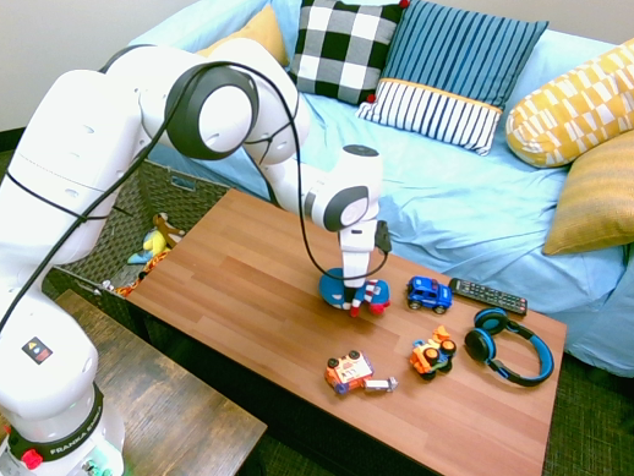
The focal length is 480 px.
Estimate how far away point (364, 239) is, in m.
0.91
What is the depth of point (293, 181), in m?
0.88
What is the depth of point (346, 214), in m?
0.83
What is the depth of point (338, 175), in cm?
85.1
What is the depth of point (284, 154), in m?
0.65
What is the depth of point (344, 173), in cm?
85.0
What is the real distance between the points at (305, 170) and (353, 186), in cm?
9.6
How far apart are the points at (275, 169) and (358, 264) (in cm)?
33.2
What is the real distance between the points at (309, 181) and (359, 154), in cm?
10.0
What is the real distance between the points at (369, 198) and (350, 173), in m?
0.06
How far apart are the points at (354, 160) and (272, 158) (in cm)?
25.4
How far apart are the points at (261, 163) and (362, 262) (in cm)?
35.3
